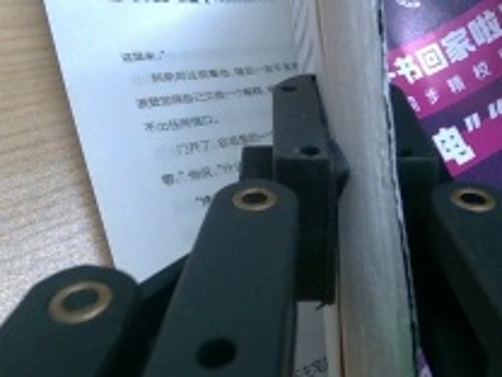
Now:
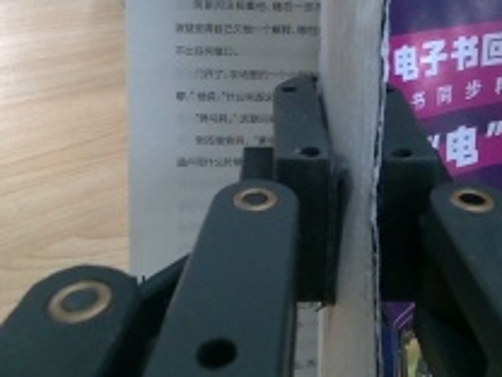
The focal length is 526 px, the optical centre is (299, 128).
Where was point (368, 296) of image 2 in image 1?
moved
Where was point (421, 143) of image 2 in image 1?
on the gripper
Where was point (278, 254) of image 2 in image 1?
on the gripper
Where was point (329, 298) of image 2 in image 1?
on the gripper
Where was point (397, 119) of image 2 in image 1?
on the gripper
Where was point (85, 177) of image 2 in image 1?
out of view
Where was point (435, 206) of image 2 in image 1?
on the gripper
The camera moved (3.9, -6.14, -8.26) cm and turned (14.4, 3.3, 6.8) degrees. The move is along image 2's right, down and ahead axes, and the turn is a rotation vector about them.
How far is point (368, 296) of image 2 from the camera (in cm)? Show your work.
In image 1: it moved, so can't triangulate
Depth ≈ 7.9 cm
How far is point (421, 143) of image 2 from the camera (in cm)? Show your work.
In image 1: it moves with the camera, so can't triangulate
Depth ≈ 8.6 cm
